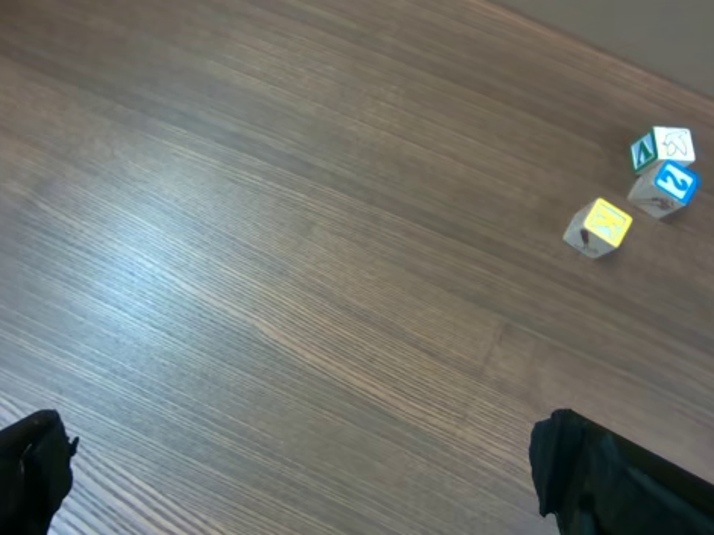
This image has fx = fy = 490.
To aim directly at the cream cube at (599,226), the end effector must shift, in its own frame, down.
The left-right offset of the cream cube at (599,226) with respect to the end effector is 22.1 cm to the right.
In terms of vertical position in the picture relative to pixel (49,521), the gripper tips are further up.
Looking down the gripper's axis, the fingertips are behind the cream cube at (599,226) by 27.5 cm.
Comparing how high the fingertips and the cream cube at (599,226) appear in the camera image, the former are lower.
